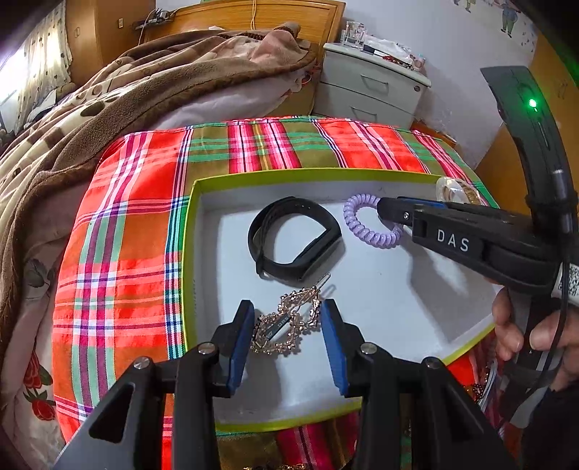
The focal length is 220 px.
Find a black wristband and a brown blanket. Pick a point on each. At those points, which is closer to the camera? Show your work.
Black wristband: pixel (318, 250), depth ≈ 13.3 cm
Brown blanket: pixel (127, 102), depth ≈ 25.2 cm
Comparison: 13.3 < 25.2
Closer to the camera: black wristband
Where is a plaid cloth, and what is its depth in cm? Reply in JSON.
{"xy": [117, 309], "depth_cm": 11.4}
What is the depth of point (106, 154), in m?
0.192
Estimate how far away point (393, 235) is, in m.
0.163
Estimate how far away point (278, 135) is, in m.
0.228
